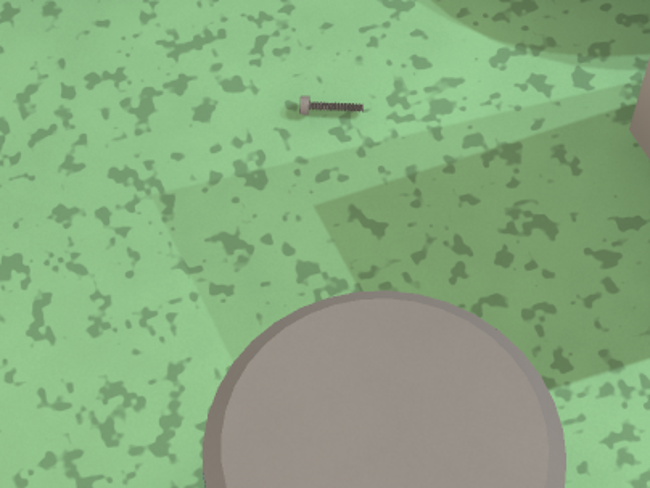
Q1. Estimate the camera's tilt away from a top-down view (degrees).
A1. approximately 29°

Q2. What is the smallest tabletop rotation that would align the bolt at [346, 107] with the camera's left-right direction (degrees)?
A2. approximately 3°

